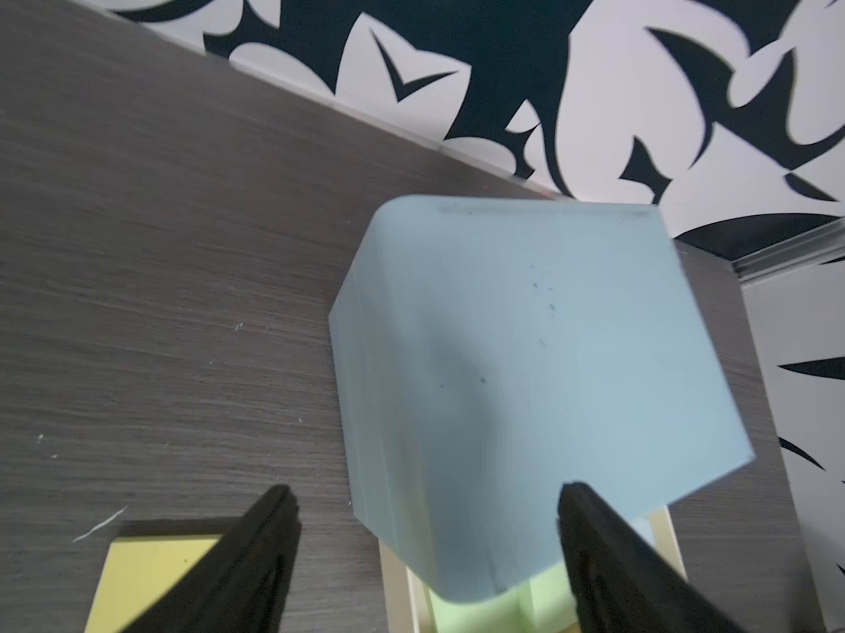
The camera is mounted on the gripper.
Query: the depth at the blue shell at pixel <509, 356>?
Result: 0.13 m.
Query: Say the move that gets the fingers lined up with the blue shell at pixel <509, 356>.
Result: Right 0.03 m and up 0.01 m.
